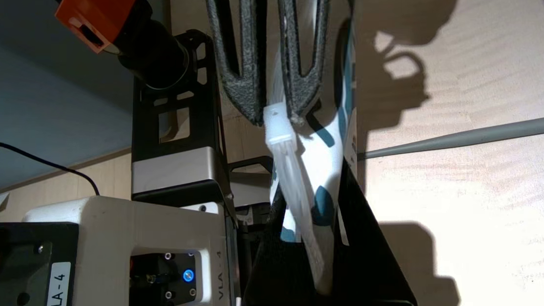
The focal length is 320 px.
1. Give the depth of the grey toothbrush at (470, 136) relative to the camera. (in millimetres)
About 225mm.
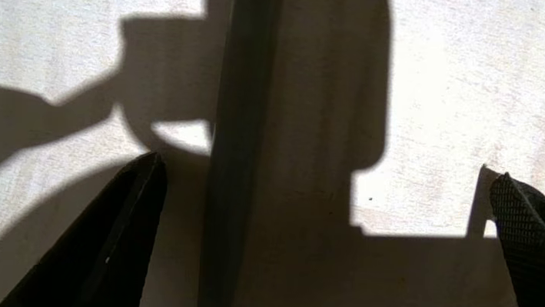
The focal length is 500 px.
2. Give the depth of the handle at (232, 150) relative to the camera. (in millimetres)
About 118mm.
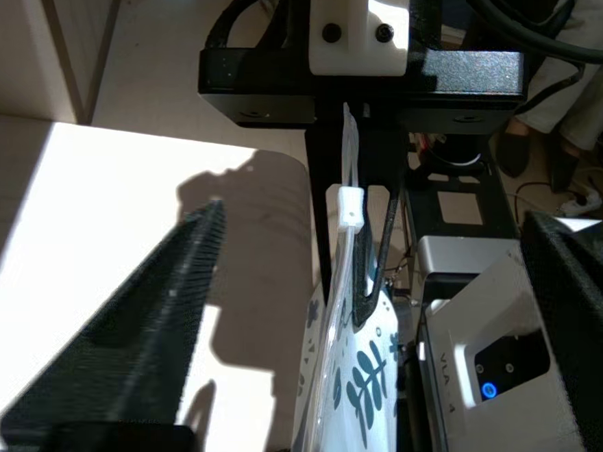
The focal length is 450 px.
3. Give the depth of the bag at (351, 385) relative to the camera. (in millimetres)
About 144mm.
